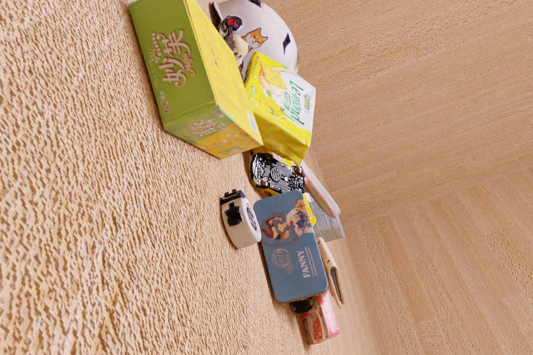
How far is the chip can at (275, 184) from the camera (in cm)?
96.6
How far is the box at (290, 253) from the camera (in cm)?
73.4
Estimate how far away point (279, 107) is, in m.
0.869
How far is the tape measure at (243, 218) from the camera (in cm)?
60.5
